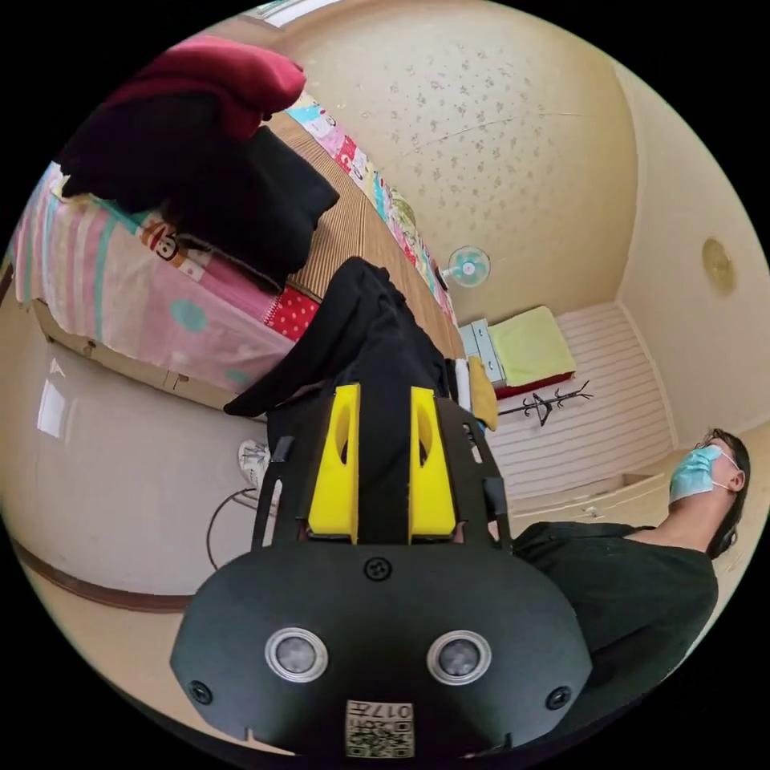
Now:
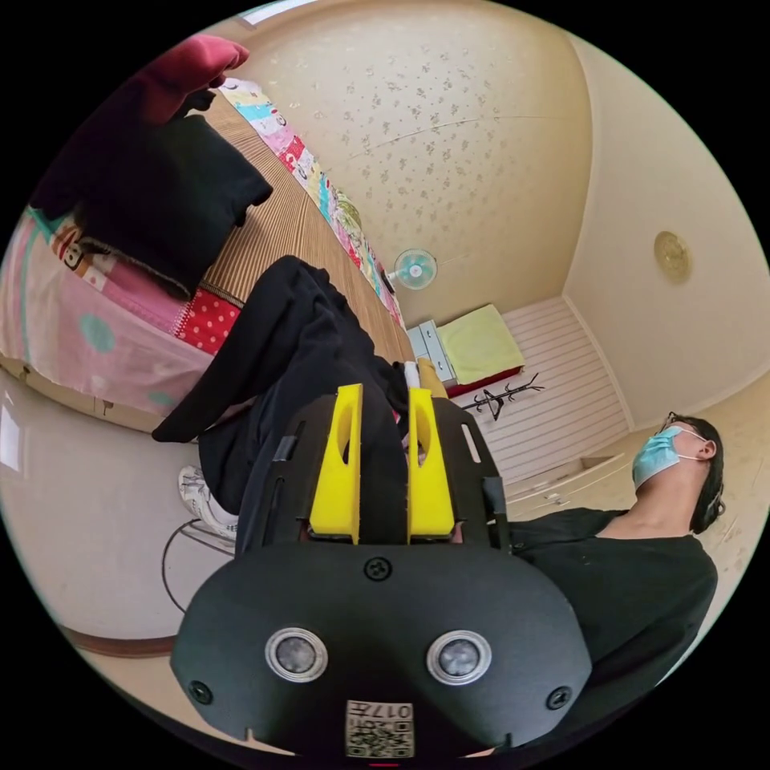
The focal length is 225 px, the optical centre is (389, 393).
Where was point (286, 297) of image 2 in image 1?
[356, 295]
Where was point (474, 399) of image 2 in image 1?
[522, 403]
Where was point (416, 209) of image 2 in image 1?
[469, 207]
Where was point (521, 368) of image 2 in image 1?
[572, 374]
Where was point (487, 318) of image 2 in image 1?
[539, 319]
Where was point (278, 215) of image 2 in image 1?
[343, 217]
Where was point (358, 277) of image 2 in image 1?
[413, 275]
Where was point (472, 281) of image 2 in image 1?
[525, 280]
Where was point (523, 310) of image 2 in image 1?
[576, 313]
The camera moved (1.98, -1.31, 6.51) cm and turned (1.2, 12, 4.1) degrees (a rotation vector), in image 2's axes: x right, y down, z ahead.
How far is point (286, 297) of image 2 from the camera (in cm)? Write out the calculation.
Match in image 1: (356, 295)
Lens distortion: too large to triangulate
Estimated depth ≈ 45.1 cm
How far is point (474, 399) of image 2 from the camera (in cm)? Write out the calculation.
Match in image 1: (522, 403)
Lens distortion: too large to triangulate
Estimated depth ≈ 351.3 cm
